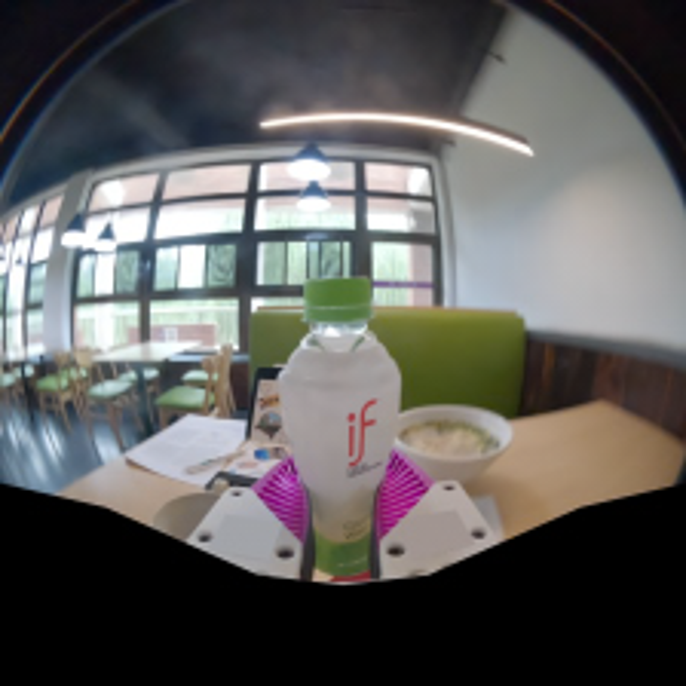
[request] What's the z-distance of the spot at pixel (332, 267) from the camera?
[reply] 298.4 cm
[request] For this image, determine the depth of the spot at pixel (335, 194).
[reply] 288.9 cm
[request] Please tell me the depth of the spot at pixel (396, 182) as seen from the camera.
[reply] 294.5 cm
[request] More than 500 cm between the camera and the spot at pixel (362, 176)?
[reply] no
